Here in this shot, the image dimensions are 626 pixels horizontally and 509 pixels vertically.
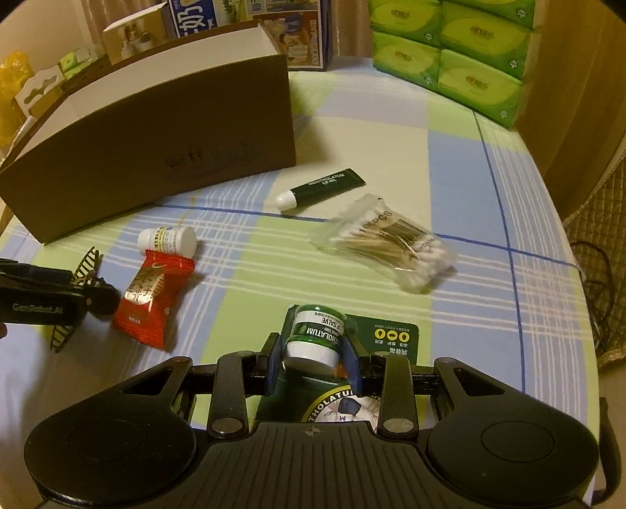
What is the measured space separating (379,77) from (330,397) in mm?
478

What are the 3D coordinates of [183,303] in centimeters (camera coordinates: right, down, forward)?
(-9.7, 2.5, 20.2)

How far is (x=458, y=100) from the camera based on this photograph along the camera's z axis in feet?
1.13

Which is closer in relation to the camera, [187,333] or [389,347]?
[389,347]

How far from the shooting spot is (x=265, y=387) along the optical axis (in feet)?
0.31

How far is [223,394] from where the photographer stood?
0.230 feet

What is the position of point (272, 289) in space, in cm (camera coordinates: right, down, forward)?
(-2.9, 1.3, 20.6)

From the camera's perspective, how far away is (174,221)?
0.25 metres

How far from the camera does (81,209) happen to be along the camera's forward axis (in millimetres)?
234

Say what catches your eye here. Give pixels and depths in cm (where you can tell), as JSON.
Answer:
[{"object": "plain pale wall", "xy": [51, 23]}, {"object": "rounded table", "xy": [488, 165], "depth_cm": 27.1}, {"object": "green salve jar", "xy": [316, 336], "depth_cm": 12.9}]

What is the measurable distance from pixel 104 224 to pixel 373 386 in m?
0.31

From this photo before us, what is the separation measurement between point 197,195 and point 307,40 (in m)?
0.34

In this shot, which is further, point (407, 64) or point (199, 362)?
point (407, 64)

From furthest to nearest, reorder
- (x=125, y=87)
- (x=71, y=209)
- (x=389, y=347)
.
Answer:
(x=125, y=87)
(x=71, y=209)
(x=389, y=347)

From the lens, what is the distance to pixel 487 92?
11.74 inches

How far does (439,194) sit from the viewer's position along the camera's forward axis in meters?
0.25

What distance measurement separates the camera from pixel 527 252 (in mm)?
209

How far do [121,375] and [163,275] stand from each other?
8.2cm
